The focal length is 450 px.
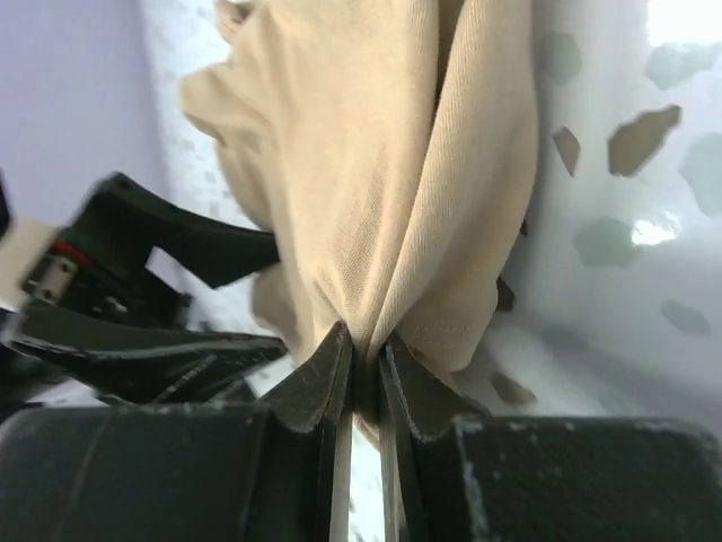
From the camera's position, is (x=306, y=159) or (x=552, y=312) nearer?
(x=552, y=312)

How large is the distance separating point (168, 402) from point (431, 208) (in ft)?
0.642

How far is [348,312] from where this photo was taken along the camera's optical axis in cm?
12.9

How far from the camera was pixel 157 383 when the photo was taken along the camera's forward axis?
23.0cm

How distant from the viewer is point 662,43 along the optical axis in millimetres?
99

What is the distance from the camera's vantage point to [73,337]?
0.201 metres

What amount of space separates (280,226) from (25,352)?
0.442 feet

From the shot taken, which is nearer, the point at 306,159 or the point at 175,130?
the point at 306,159

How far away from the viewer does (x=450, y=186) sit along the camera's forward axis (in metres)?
0.113

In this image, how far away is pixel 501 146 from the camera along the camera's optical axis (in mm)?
119

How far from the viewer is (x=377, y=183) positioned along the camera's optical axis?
0.134 metres

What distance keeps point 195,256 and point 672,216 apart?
0.873ft

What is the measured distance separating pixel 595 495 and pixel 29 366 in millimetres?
310

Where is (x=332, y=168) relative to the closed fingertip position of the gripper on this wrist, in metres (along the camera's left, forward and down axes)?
(0.013, 0.024, -0.060)

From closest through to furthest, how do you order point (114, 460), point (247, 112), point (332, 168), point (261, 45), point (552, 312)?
point (114, 460) < point (552, 312) < point (332, 168) < point (261, 45) < point (247, 112)

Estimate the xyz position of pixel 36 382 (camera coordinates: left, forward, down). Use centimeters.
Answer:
(19.9, 26.2, 6.2)

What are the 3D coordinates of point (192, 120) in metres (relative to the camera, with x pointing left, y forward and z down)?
(0.107, 0.265, -0.095)

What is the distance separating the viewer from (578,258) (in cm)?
12.9

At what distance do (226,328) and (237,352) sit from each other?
38.5cm

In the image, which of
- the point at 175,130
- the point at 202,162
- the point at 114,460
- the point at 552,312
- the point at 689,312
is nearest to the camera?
the point at 114,460

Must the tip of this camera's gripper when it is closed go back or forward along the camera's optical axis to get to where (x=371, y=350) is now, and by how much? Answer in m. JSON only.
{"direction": "back", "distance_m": 0.027}

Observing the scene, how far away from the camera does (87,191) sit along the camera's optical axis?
2.265 ft

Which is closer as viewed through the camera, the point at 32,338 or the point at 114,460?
the point at 114,460

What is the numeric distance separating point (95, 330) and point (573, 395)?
0.677 feet

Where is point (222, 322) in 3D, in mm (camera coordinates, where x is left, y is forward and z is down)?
(202, 607, 61)

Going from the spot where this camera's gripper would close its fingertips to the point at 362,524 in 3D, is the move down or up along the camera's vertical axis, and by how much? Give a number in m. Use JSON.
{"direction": "down", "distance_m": 0.164}

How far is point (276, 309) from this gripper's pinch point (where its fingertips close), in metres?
0.170
